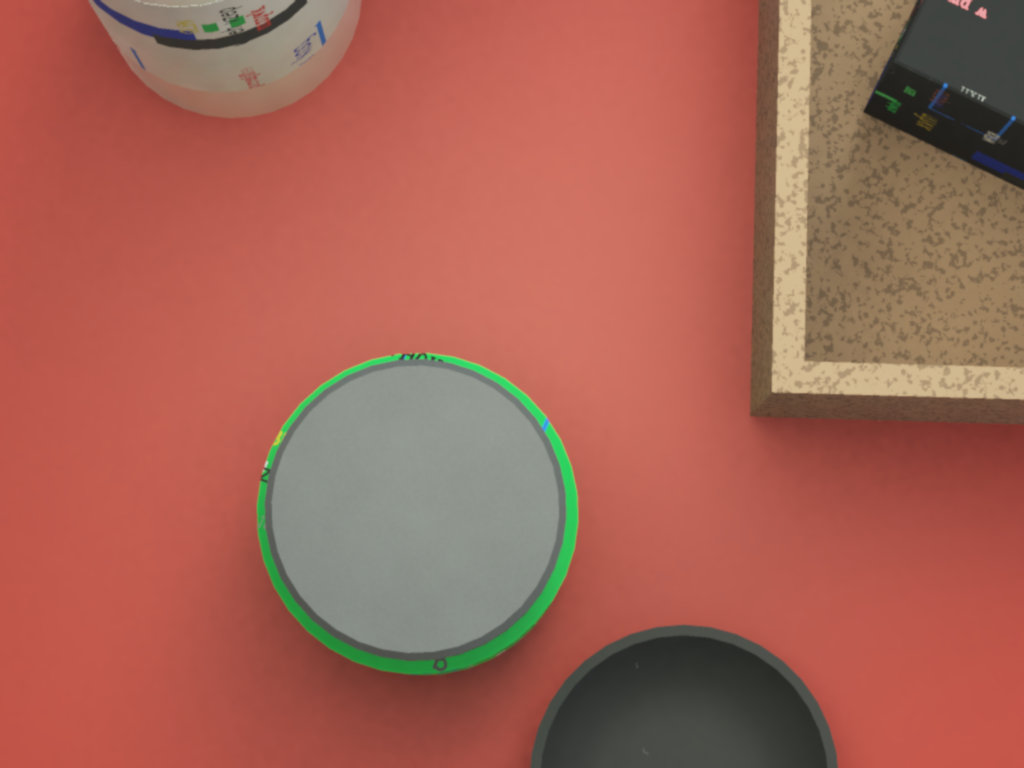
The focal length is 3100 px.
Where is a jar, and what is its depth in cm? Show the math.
Pixel: (417, 514)
Endpoints: (367, 665), (468, 362)
Apparent span = √((468 − 367)² + (665 − 362)²) = 319 px
Real span ≈ 8.5 cm
Distance = focal length × real span / apparent span = 3100 × 8.5 / 319 = 82.6 cm
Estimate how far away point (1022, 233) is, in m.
0.906
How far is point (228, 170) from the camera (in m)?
0.910
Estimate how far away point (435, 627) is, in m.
0.803
